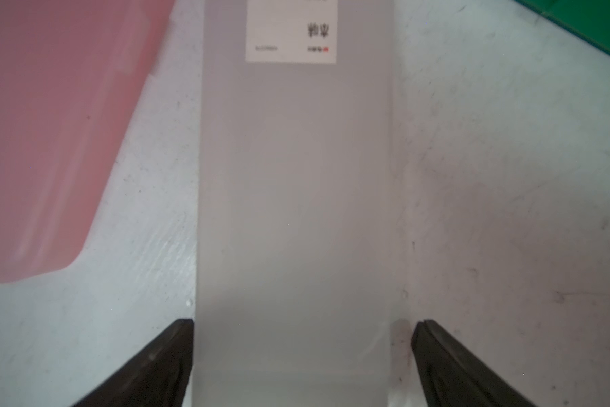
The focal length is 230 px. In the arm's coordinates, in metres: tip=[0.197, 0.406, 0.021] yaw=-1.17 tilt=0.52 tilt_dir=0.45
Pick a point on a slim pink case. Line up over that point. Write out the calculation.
Slim pink case: pixel (76, 50)
Where the gripper would land: (314, 323)
Gap right in the picture ≈ -0.104 m
Gap up in the picture ≈ 0.113 m
Picture right, in the arm's axes = (cos(yaw), sin(yaw)) = (cos(-1.17), sin(-1.17)) = (0.390, -0.921)
Picture up, in the arm's axes = (-sin(yaw), cos(yaw)) = (0.921, 0.390)
Move = gap right × picture right + gap up × picture up = -0.104 × (0.390, -0.921) + 0.113 × (0.921, 0.390) = (0.064, 0.140) m
New position = tip + move = (0.197, 0.406) + (0.064, 0.140) = (0.261, 0.546) m
Distance to move = √(0.064² + 0.140²) = 0.154 m
Lined up to begin with (within 0.02 m)? 0.154 ≥ 0.02, so no
